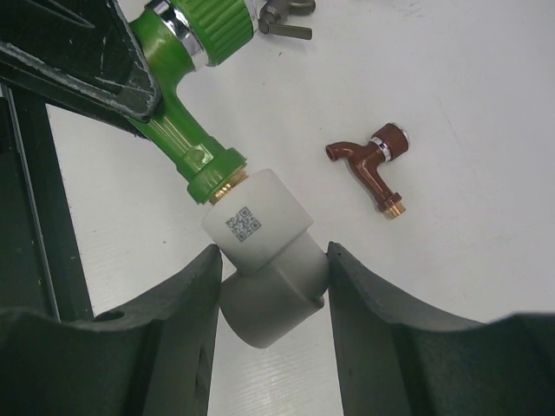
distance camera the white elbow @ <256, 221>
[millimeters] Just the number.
121
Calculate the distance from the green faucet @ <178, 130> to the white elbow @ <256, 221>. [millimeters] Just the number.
47
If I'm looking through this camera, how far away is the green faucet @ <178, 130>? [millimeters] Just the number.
129
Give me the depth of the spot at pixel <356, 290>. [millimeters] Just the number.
93
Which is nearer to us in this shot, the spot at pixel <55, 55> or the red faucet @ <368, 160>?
spot at pixel <55, 55>
